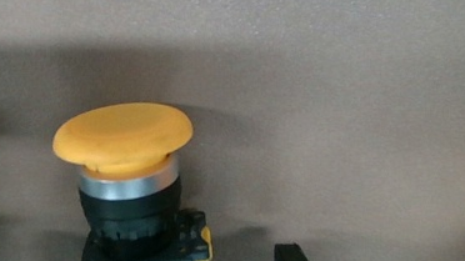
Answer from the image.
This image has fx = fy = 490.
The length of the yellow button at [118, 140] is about 37 millimeters.
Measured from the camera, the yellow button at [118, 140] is 127 millimeters away.
